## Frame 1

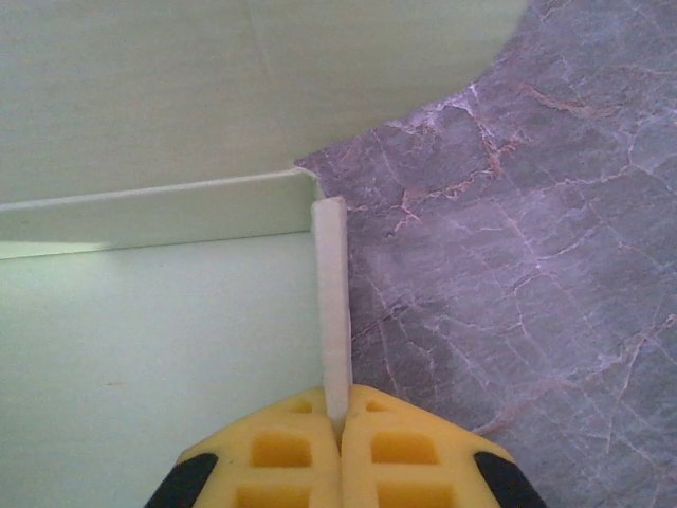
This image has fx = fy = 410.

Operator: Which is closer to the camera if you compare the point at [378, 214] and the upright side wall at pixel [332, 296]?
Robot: upright side wall at pixel [332, 296]
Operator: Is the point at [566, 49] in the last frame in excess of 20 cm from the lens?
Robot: no
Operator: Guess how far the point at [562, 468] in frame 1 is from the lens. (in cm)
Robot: 11.0
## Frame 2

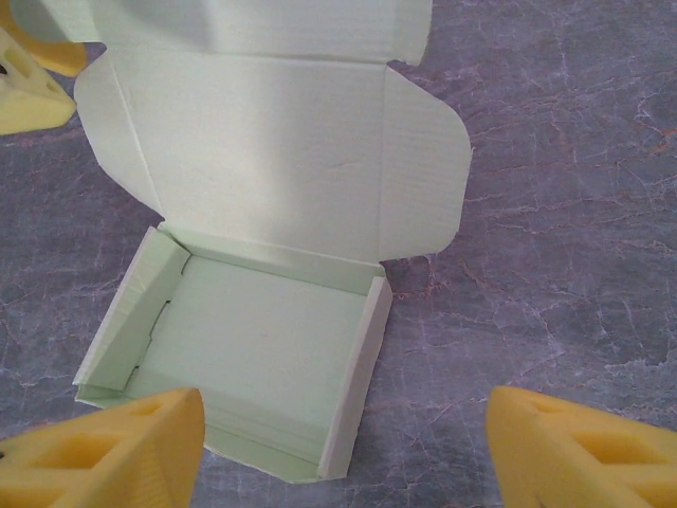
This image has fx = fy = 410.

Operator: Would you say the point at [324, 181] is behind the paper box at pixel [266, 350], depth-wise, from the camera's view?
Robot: no
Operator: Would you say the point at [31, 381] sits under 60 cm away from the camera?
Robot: yes
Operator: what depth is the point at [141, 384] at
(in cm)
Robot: 25.7
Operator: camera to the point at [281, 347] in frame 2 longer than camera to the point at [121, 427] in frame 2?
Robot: yes
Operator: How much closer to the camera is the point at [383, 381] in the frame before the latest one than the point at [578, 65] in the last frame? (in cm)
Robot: 18.0
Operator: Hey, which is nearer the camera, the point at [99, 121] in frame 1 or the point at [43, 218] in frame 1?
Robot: point at [43, 218] in frame 1
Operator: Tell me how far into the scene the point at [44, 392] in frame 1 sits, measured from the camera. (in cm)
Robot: 12.8
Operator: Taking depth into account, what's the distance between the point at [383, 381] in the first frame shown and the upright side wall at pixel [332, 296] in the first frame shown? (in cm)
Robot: 5.4
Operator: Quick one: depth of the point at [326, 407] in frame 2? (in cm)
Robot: 23.2
